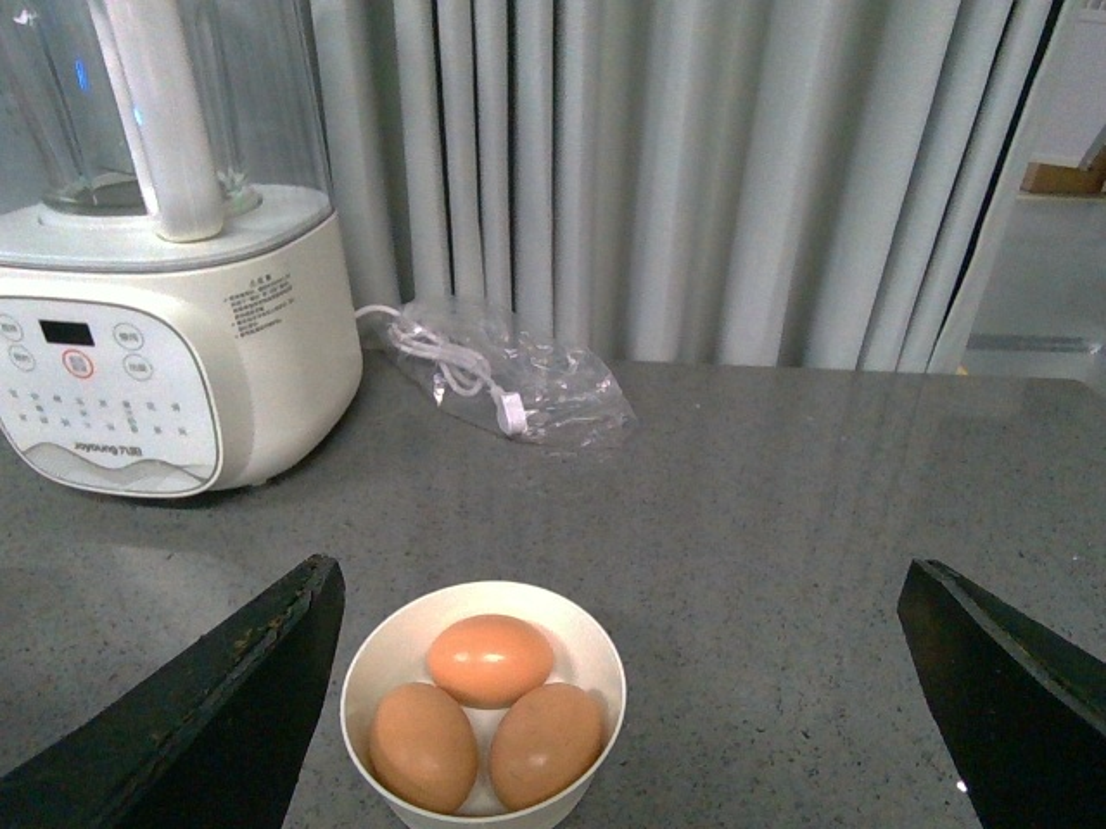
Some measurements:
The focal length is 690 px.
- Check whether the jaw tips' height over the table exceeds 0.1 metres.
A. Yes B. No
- A
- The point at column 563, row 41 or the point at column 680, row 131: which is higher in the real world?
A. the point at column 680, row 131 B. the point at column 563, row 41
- B
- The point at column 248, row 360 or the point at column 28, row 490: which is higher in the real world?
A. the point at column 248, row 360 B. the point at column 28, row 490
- A
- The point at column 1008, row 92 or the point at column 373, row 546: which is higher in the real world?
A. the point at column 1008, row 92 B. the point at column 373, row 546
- A
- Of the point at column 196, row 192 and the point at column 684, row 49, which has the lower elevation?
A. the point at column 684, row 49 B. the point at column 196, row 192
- B
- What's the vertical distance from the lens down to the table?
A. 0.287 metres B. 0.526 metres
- A
